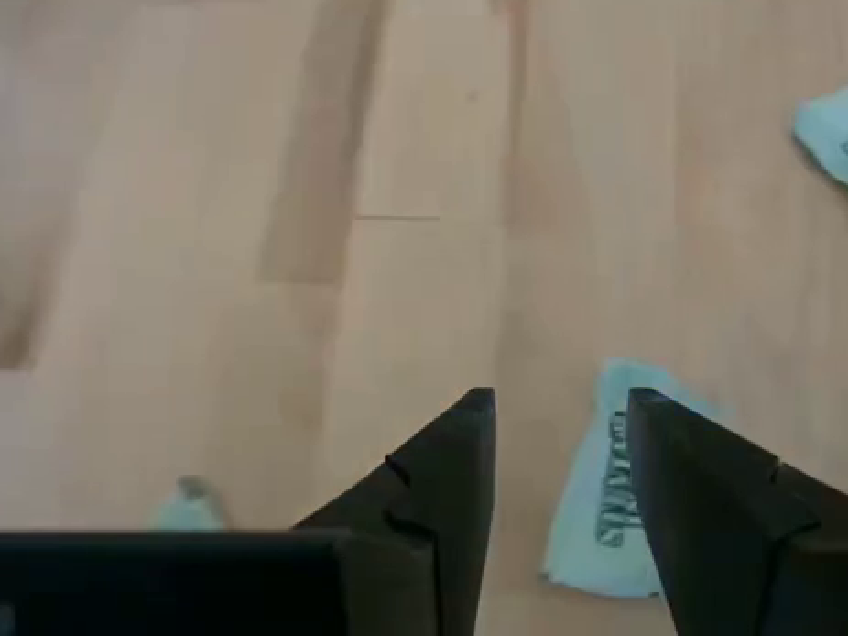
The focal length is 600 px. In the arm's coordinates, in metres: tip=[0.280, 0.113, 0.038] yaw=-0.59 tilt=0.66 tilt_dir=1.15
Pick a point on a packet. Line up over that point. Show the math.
Packet: pixel (618, 499)
Spot straight below the gripper: (569, 434)
Error right in the picture: about 0.011 m
Error up in the picture: about -0.015 m
Picture right, in the arm's axes = (cos(yaw), sin(yaw)) = (cos(-0.59), sin(-0.59)) = (0.831, -0.556)
Picture up, in the arm's axes = (-sin(yaw), cos(yaw)) = (0.556, 0.831)
Move = error right * picture right + error up * picture up = 0.011 * (0.831, -0.556) + (-0.015) * (0.556, 0.831) = (0.001, -0.019) m
Target = tip + move = (0.280, 0.113) + (0.001, -0.019) = (0.281, 0.094) m
Distance to move = sqrt(0.001^2 + (-0.019)^2) = 0.019 m
Lined up before moving (within 0.02 m)? 0.019 < 0.02, so yes
